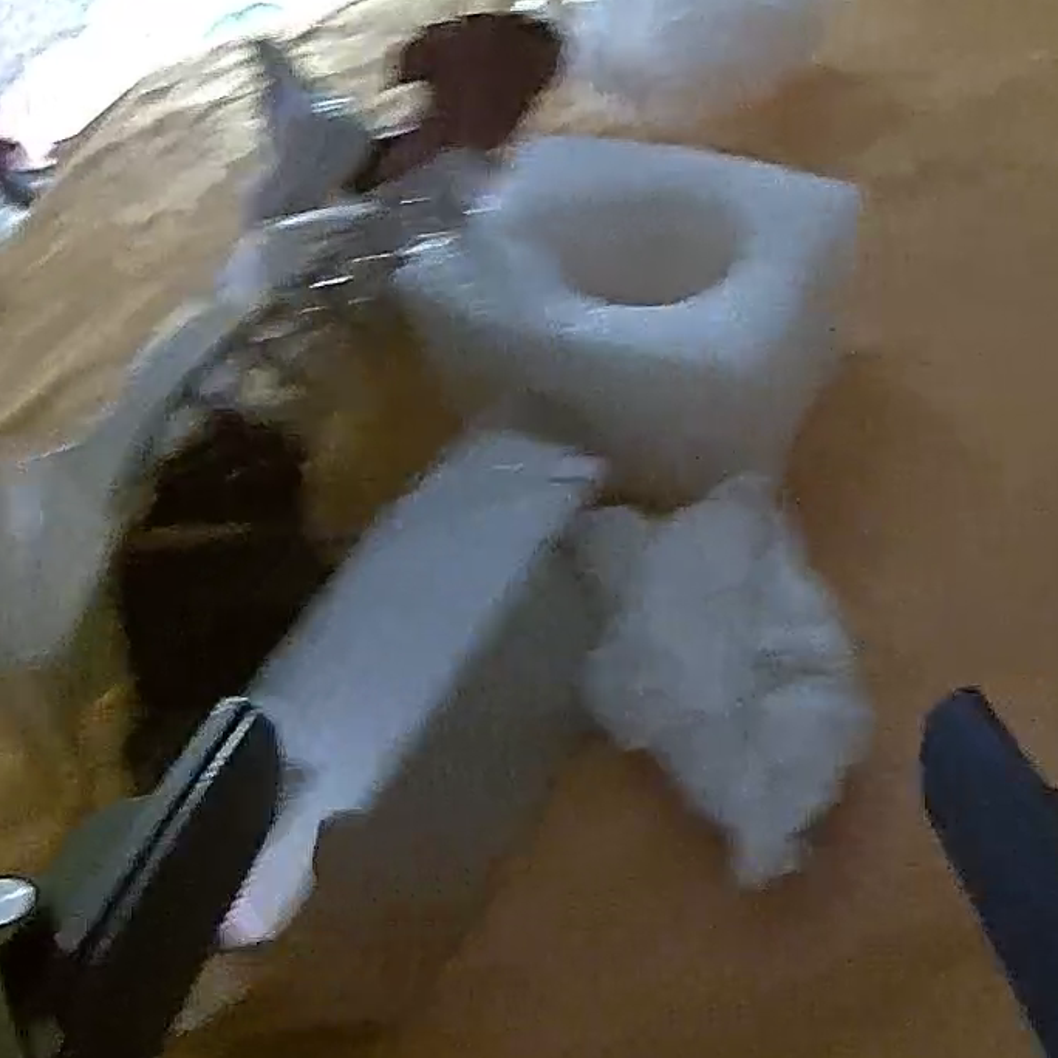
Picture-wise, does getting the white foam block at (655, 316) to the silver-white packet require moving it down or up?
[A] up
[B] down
B
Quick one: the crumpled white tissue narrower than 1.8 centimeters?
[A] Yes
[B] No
B
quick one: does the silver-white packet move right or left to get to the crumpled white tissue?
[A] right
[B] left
A
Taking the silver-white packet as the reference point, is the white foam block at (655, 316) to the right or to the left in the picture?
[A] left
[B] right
B
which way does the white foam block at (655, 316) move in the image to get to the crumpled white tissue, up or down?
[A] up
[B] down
B
